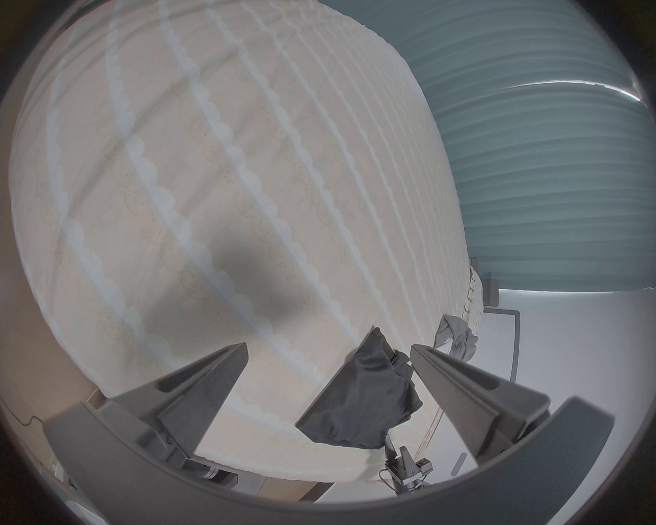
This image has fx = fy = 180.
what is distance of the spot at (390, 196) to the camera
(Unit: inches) 12.4 in
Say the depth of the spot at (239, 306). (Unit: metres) 0.145 m
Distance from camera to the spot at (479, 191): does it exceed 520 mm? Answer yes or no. yes
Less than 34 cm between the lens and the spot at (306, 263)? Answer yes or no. yes
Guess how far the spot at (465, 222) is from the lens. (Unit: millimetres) 1274 mm
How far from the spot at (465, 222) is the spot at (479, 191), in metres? 0.303 m
